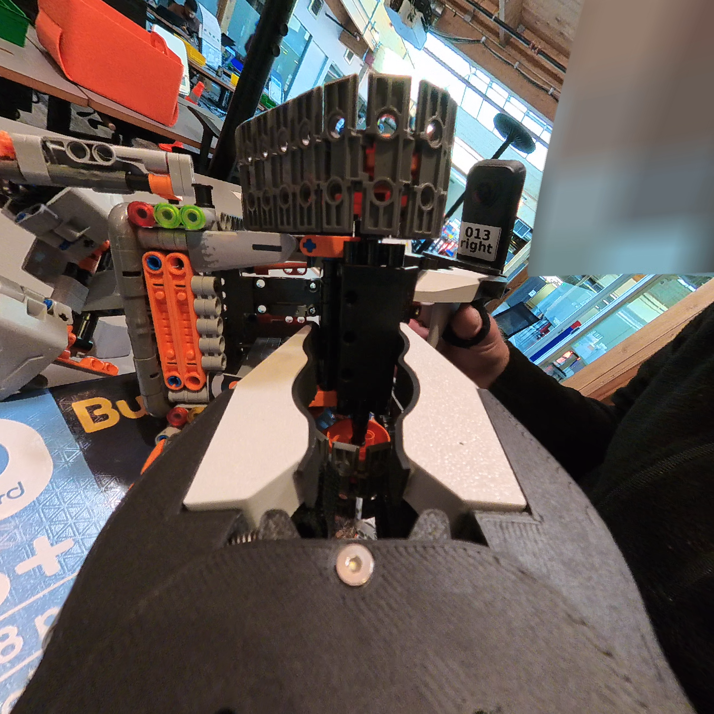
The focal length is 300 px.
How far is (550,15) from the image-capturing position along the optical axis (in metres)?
3.578

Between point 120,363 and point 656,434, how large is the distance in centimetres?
36.4

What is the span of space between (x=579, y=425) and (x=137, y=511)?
364mm

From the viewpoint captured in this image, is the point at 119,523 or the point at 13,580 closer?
the point at 119,523

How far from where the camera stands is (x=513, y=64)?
4.156 m

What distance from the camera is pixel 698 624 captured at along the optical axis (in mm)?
151

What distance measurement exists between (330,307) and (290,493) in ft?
0.230

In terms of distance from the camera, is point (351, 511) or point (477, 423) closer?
point (477, 423)

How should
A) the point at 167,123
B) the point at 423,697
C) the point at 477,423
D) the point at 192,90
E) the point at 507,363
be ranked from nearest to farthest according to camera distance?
the point at 423,697
the point at 477,423
the point at 507,363
the point at 167,123
the point at 192,90

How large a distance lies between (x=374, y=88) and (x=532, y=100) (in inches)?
241.35

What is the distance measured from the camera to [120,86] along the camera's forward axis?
1.281m

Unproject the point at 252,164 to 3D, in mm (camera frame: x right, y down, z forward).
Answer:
(-37, -68, 106)

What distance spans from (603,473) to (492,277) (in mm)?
186

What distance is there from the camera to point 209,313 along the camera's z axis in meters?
0.125

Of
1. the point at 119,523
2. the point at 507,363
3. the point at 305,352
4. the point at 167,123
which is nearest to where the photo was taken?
the point at 119,523

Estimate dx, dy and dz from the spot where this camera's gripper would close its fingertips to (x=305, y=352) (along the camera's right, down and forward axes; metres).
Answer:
(-0.019, 0.014, -0.040)

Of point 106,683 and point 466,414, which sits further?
point 466,414

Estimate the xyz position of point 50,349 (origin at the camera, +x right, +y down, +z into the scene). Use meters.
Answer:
(-0.129, -0.003, 0.126)

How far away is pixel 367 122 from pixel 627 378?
2.801ft

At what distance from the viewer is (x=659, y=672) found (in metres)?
0.042

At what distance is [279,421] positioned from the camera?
0.266 feet

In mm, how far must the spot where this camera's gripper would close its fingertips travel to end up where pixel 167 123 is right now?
1974

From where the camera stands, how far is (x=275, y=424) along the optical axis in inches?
3.17

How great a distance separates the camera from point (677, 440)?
0.203m

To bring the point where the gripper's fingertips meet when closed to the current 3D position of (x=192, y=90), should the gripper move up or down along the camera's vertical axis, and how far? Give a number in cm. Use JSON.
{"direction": "up", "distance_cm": 246.8}

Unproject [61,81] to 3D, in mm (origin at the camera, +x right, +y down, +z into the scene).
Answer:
(-1137, -1060, 1151)

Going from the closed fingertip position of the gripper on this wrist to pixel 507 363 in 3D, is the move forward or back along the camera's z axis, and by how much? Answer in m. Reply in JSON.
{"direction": "forward", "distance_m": 0.153}
